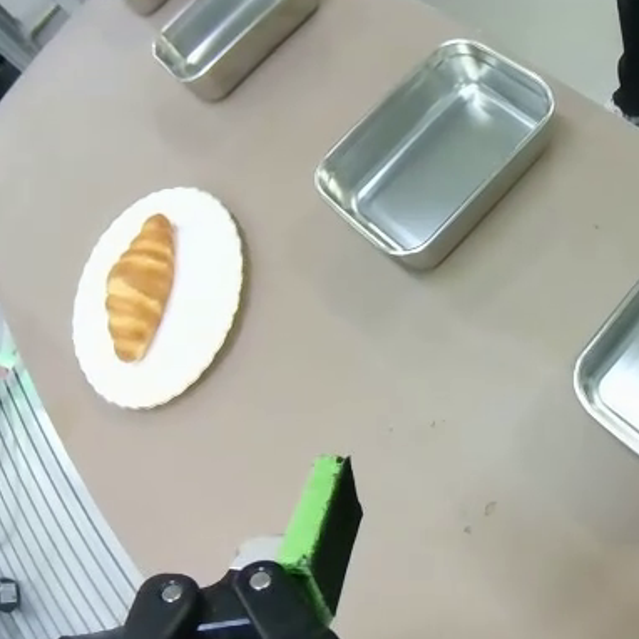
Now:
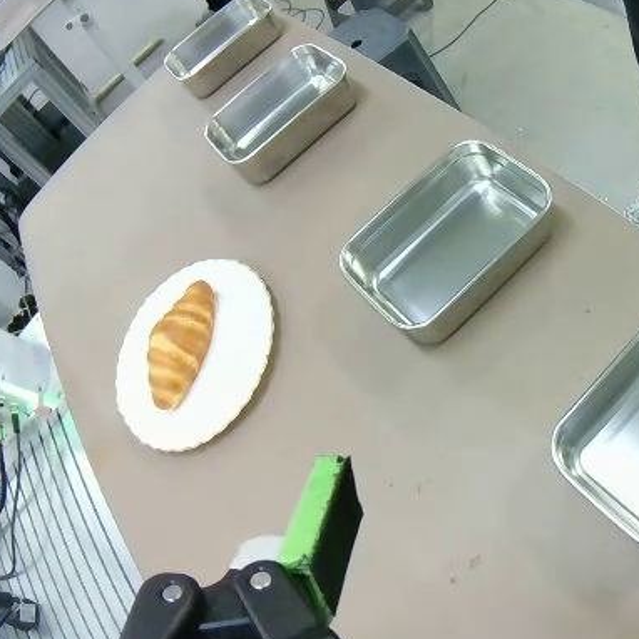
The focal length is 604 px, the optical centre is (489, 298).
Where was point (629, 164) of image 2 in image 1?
[597, 66]
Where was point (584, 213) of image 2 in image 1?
[588, 119]
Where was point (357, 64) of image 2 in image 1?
out of view
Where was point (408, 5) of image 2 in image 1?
out of view
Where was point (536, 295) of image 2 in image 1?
[537, 210]
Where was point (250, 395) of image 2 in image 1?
[223, 339]
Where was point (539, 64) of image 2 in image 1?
out of view
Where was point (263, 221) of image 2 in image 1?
[222, 142]
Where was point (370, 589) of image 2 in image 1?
[377, 547]
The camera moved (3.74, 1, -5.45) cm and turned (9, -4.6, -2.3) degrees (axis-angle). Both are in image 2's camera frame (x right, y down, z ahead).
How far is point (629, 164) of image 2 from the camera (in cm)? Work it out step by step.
In image 1: (597, 66)
Lens distortion: too large to triangulate
Depth by eye: about 168.4 cm
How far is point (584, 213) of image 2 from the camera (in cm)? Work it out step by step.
In image 1: (588, 119)
Lens distortion: too large to triangulate
Depth by eye: about 56.5 cm
